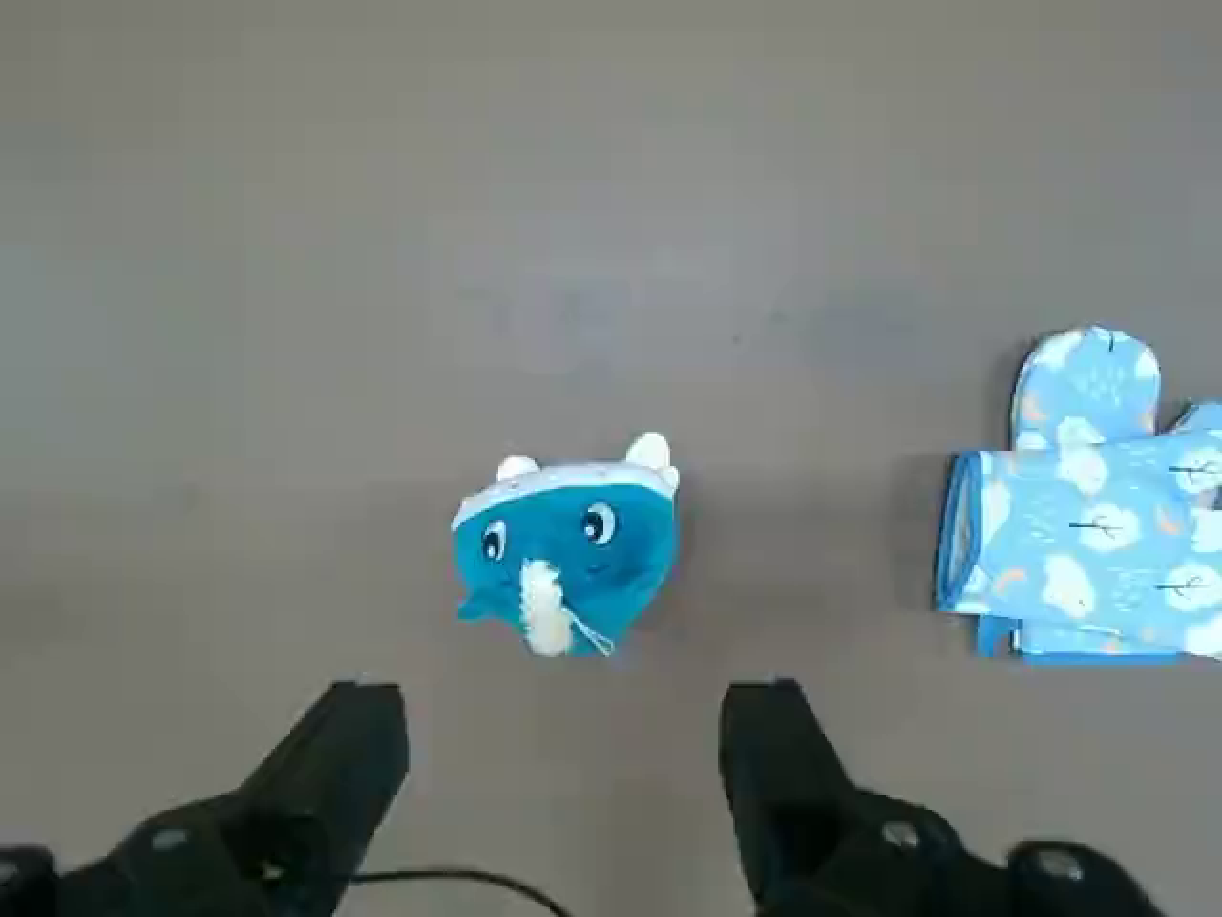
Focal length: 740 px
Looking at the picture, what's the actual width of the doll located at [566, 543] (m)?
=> 0.138 metres
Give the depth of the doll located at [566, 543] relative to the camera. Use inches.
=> 16.1 inches
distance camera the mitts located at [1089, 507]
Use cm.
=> 55.3 centimetres
